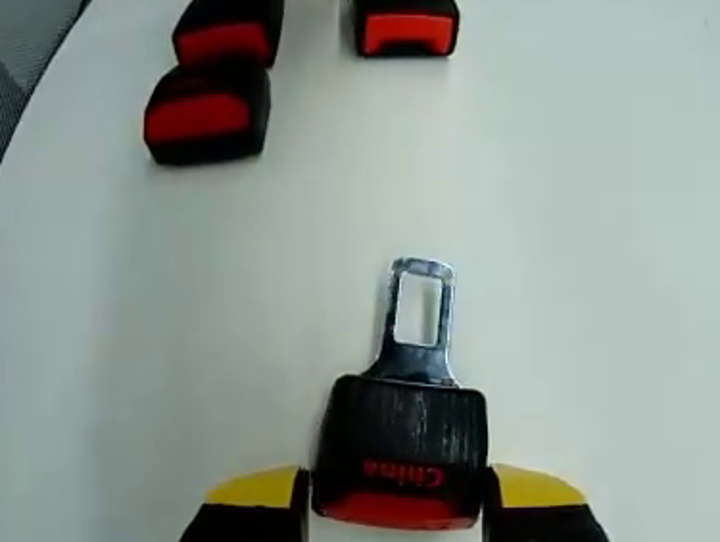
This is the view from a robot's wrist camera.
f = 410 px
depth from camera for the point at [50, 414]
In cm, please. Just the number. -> 12.4
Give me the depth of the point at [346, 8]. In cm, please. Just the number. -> 20.9
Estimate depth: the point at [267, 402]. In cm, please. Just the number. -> 13.2
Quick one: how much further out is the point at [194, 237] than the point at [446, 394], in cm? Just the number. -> 3.5
